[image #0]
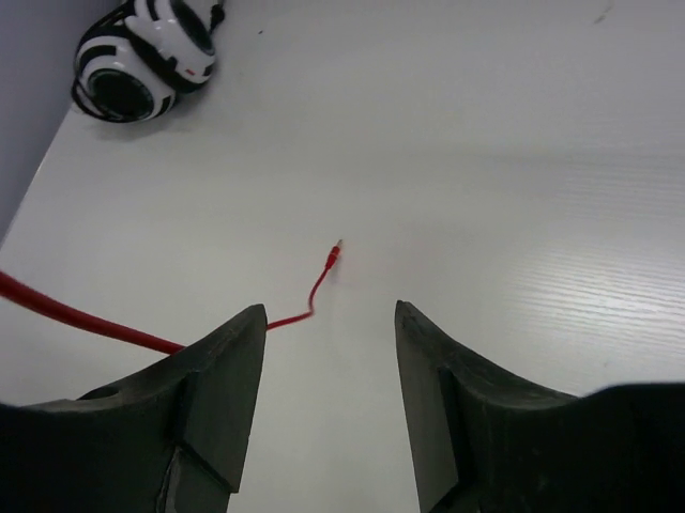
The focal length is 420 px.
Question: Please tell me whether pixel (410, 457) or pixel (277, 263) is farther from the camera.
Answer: Pixel (277, 263)

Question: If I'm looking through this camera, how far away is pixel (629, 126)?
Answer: Roughly 28.7 cm

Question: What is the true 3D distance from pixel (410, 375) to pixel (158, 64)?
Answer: Roughly 43.6 cm

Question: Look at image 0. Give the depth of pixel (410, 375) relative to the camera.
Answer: Roughly 12.3 cm

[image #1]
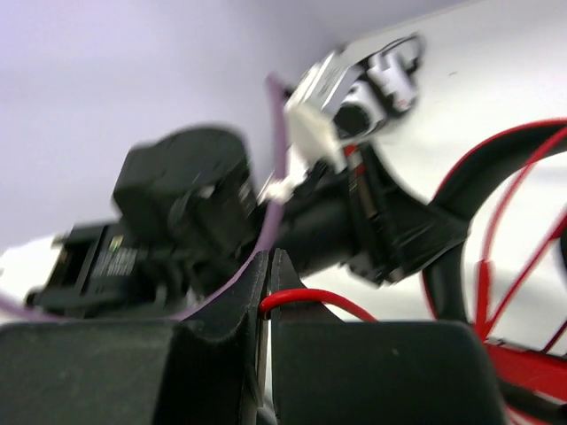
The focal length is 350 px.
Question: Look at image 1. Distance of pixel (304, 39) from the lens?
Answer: Roughly 80.8 cm

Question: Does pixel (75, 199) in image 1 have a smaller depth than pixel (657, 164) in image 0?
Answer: No

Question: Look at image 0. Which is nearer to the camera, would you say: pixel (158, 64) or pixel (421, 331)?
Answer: Pixel (421, 331)

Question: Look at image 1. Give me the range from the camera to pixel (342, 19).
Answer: Roughly 78.8 cm

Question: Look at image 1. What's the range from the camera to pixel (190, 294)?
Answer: Roughly 21.5 cm

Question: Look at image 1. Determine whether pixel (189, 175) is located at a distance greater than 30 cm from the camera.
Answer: No

